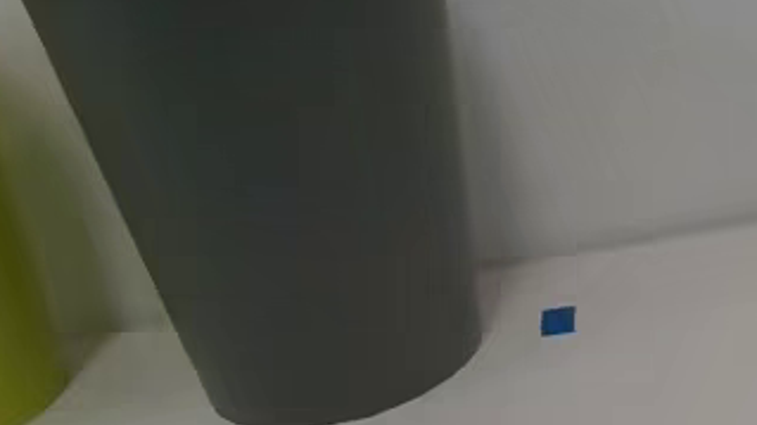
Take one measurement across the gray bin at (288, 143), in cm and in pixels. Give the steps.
Real span ≈ 16.3 cm
Edge pixels: (120, 204), (457, 137)
Span in the image = √((457 - 120)² + (204 - 137)²) = 344 px
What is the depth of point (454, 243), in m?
0.470
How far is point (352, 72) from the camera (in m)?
0.394
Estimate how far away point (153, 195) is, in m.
0.415
